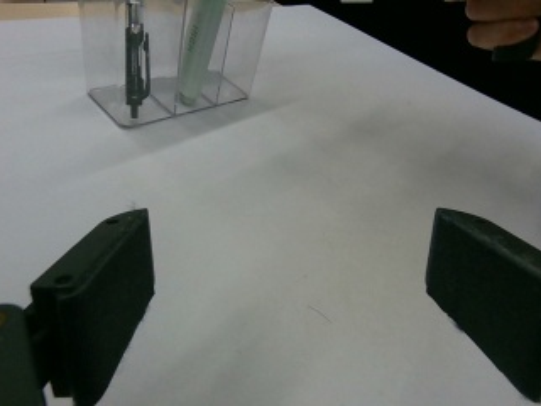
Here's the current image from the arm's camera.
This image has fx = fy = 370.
> Can you measure the organiser near x=173, y=53 to the pen near x=134, y=54?
1.1in
> Which of the spot at pixel x=38, y=38 and the organiser near x=173, y=53 is at the greater distance from the camera?
the spot at pixel x=38, y=38
> Between the spot at pixel x=295, y=87 and the pale green tube near x=195, y=51, how far is it?
5.8in
> what depth is the pen near x=134, y=54 at
8.8in
> What's the distance between the spot at pixel x=519, y=273 and the spot at pixel x=38, y=38?
15.5in
> From this vantage point, how far off is the pale green tube near x=195, y=51?
10.0in
> Compute the depth of the spot at pixel x=433, y=119 in camera coordinates.
16.0in
